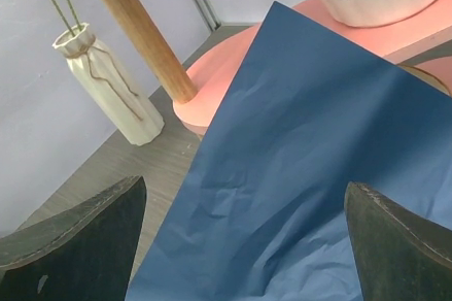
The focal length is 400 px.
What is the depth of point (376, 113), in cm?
38.8
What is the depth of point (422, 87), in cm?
39.3
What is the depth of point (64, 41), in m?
0.686
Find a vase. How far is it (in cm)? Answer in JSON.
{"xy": [99, 71], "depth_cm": 68.3}
